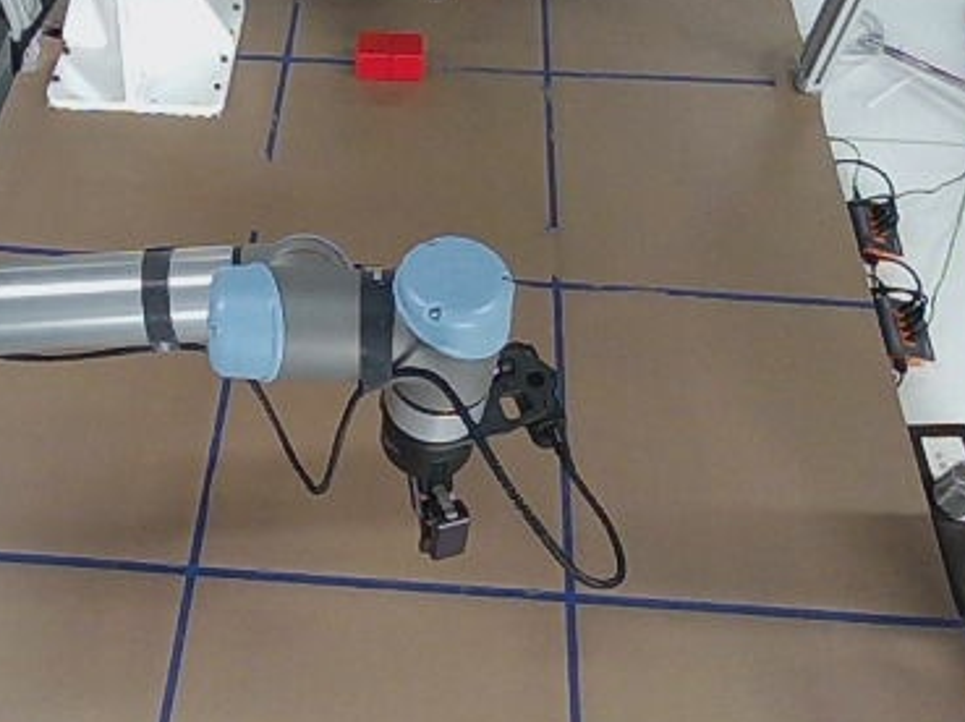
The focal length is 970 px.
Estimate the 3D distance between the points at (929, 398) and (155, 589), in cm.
100.4
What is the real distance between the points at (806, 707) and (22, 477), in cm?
85.6
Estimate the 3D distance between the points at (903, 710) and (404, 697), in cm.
48.9
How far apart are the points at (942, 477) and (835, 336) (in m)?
0.199
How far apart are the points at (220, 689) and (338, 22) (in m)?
1.018
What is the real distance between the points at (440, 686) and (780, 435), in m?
0.490
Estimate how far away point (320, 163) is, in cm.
136.2
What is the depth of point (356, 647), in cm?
97.8
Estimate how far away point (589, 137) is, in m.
1.395
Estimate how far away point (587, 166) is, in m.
1.362
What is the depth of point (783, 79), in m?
1.454
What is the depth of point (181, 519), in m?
1.058
